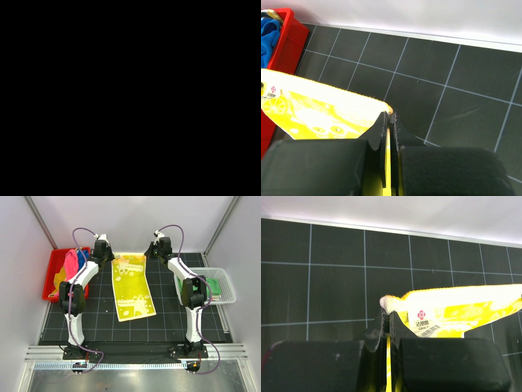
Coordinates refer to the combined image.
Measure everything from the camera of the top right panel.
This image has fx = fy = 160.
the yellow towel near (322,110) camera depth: 19.4 centimeters
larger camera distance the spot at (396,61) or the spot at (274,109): the spot at (396,61)
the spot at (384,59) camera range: 36.0 centimeters
